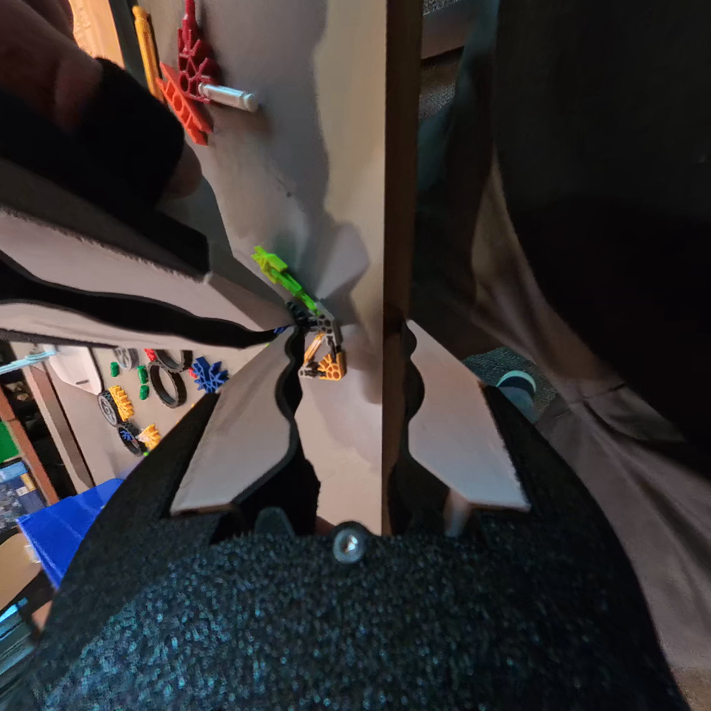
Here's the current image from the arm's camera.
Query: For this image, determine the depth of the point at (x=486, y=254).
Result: 19.1 cm
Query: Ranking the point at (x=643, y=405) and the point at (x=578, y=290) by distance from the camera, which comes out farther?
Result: The point at (x=643, y=405)
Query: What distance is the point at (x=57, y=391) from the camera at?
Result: 47.5 cm
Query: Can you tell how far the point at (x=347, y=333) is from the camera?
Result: 14.3 cm
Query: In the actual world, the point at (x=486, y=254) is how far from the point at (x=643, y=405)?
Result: 12.5 cm
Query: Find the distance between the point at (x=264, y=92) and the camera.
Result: 12.6 cm
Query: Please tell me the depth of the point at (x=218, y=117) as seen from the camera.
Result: 14.3 cm
